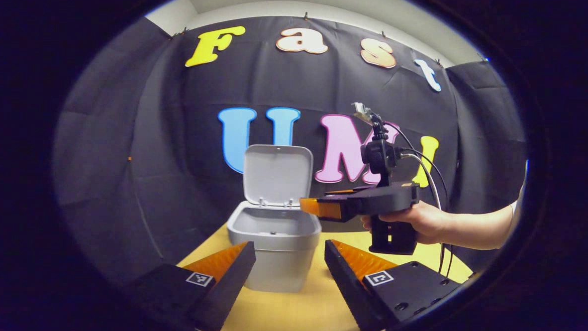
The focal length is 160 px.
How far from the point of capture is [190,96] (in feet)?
1.799

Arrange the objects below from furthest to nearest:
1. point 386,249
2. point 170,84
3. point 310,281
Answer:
point 170,84, point 310,281, point 386,249

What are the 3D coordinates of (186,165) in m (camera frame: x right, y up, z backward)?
(-0.495, 0.005, -0.618)

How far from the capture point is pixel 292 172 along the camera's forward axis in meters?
0.455

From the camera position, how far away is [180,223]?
0.641 metres

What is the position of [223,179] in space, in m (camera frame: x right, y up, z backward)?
(-0.308, -0.068, -0.647)

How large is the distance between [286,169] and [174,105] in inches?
24.97

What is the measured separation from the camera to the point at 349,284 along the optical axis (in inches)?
2.78

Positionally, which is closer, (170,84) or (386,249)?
(386,249)

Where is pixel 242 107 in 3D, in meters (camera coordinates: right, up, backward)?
(-0.203, 0.265, -0.573)

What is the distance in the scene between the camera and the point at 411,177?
0.639 m

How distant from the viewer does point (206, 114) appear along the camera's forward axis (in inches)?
22.52

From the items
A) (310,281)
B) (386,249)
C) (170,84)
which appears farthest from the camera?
(170,84)

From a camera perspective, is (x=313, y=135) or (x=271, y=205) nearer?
(x=271, y=205)

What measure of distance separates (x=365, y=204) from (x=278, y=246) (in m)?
0.229

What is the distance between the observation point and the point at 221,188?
662 millimetres

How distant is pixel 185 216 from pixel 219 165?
40.0 centimetres

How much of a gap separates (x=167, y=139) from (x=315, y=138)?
66.9cm

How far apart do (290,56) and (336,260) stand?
760 mm

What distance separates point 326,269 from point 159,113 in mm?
1041

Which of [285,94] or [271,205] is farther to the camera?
[285,94]

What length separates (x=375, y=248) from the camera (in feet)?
0.561

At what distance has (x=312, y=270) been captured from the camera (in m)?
0.464
